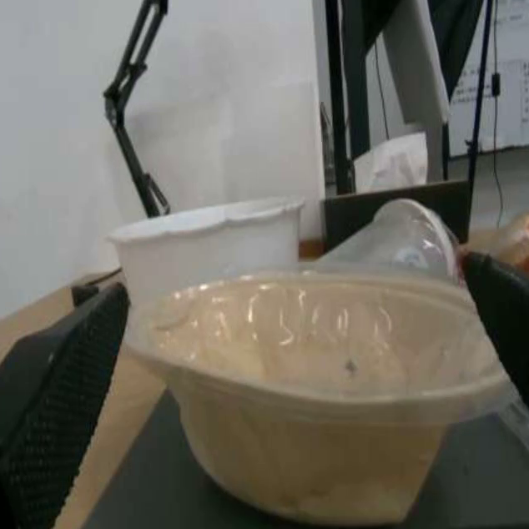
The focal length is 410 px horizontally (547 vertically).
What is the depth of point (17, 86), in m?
0.793
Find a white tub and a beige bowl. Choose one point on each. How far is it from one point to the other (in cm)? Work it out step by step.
White tub: at (209, 245), depth ≈ 36.9 cm
Beige bowl: at (309, 409), depth ≈ 13.6 cm
Offset in the image plane ≈ 7.4 cm
Depth offset = 36.9 - 13.6 = 23.3 cm
Distance = √(offset in the image plane² + depth offset²) = √(7.4² + 23.3²) = 24.4 cm
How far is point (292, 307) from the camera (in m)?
0.274
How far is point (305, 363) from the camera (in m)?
0.253
